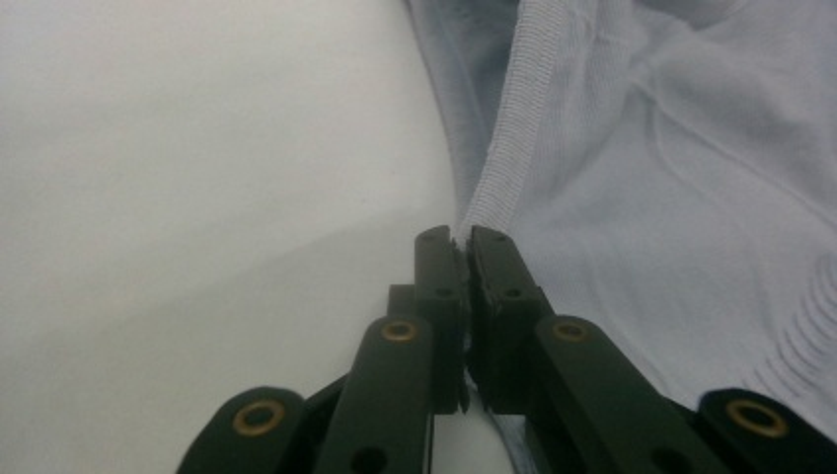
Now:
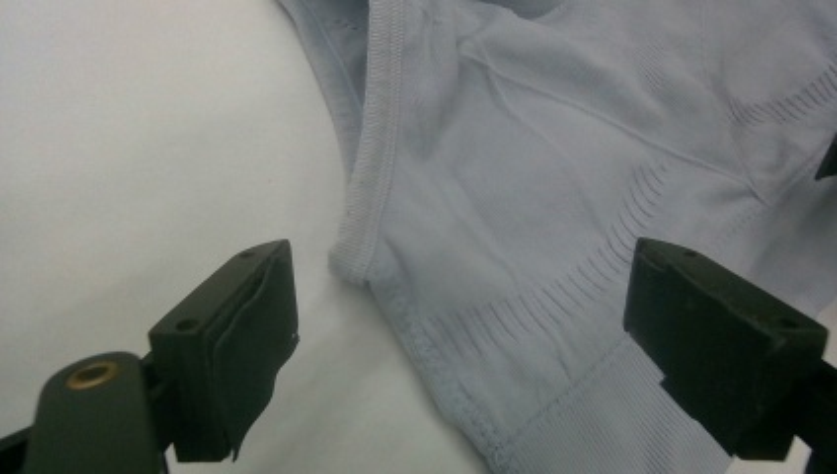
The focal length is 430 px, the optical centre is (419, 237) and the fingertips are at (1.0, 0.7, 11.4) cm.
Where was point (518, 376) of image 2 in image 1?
out of view
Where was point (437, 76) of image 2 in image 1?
[590, 113]
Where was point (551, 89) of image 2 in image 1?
[719, 140]
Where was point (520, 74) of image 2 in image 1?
[688, 115]
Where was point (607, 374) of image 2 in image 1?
out of view
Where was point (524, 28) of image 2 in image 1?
[708, 54]
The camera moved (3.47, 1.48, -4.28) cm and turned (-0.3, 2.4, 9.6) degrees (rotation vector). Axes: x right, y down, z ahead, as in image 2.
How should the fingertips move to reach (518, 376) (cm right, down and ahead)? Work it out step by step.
Same point in image 1: out of view, so can't triangulate
Depth by eye: about 15.2 cm
Right of the camera = (x - centre x) * depth / focal length = (518 - 419) * 15.2 / 430 = 3.5 cm
Down from the camera = (y - centre y) * depth / focal length = (376 - 237) * 15.2 / 430 = 4.9 cm
From the fingertips = (right, down, depth) - fingertips = (3.5, 4.9, 15.2) - (1.0, 0.7, 11.4) = (2.5, 4.2, 3.8) cm
Between the fingers? no
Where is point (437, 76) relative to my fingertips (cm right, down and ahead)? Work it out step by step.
Same point in image 1: (590, 113)
Lens distortion: small
Corrected for the turn = (590, 113) rotated by (0.3, -2.4, -9.6) degrees = (547, 87)
Parallax in x = 547 - 437 = 110 px
Pixels from centre = 547 - 419 = 128 px
Depth = (focal length * move right - pixels from centre * move ahead) / parallax = (430 * 3.47 - 128 * (-4.28)) / 110 = (1492.1 - (-547.84)) / 110 = 2039.94 / 110 = 18.5 cm
Right of the camera = (x - centre x) * depth / focal length = (437 - 419) * 18.5 / 430 = 0.8 cm
Down from the camera = (y - centre y) * depth / focal length = (76 - 237) * 18.5 / 430 = -6.9 cm
From the fingertips = (right, down, depth) - fingertips = (0.8, -6.9, 18.5) - (1.0, 0.7, 11.4) = (-0.2, -7.6, 7.1) cm
Between the fingers? no
